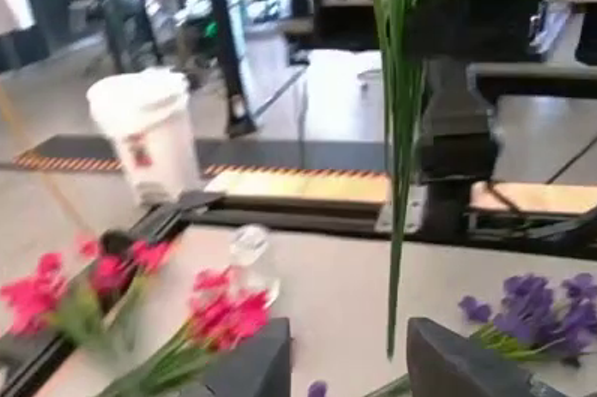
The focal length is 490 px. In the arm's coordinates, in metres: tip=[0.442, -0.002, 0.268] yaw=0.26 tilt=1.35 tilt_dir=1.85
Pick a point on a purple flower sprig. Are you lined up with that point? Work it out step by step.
Purple flower sprig: at (543, 328)
Where the gripper would land if lowered straight down: below the picture
Gap right in the picture ≈ 0.178 m
Gap up in the picture ≈ 0.249 m
Picture right, in the arm's axes = (cos(yaw), sin(yaw)) = (cos(0.26), sin(0.26)) = (0.966, 0.257)
Picture up, in the arm's axes = (-sin(yaw), cos(yaw)) = (-0.257, 0.966)
Move = gap right × picture right + gap up × picture up = 0.178 × (0.966, 0.257) + 0.249 × (-0.257, 0.966) = (0.108, 0.286) m
Target = tip + move = (0.442, -0.002) + (0.108, 0.286) = (0.550, 0.284) m
Distance to move = √(0.108² + 0.286²) = 0.306 m
Lined up (within 0.02 m)? 0.306 ≥ 0.02, so no
